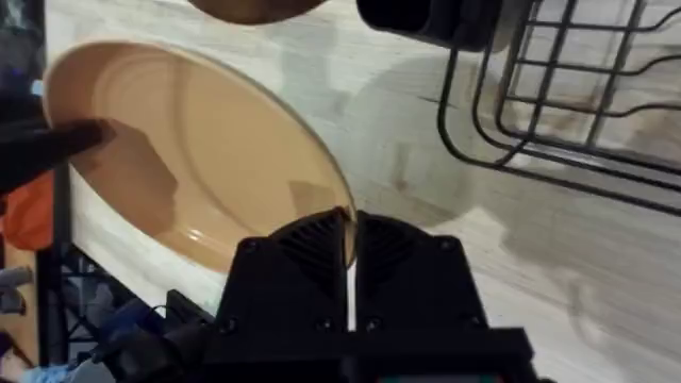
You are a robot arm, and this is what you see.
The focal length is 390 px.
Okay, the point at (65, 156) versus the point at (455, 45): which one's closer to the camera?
The point at (65, 156).

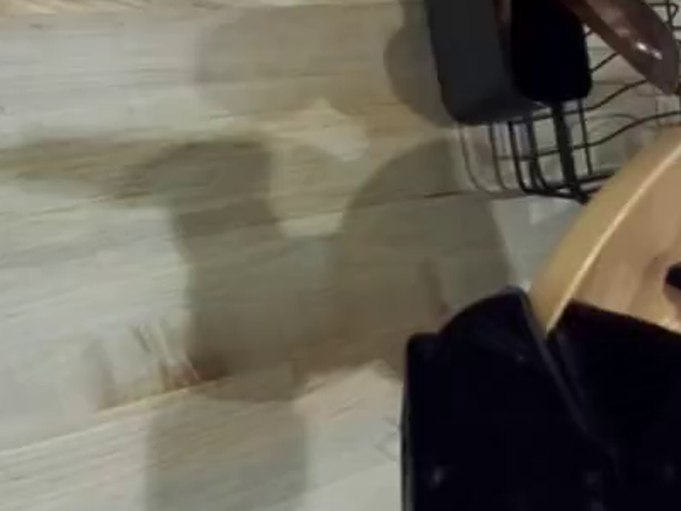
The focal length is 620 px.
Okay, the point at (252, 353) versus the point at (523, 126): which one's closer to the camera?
The point at (252, 353).

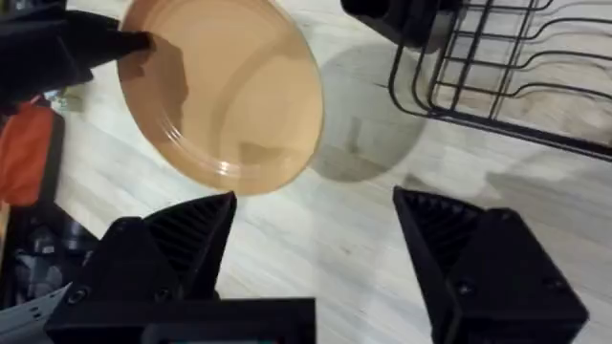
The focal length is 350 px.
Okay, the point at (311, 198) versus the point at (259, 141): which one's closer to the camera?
The point at (259, 141).

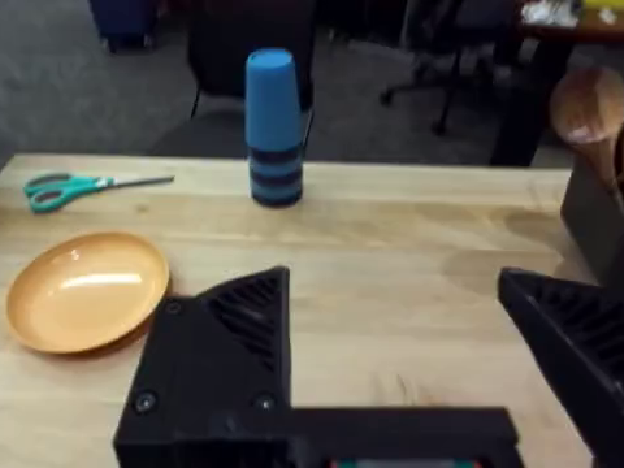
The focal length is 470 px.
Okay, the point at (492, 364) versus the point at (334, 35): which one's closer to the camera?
The point at (492, 364).

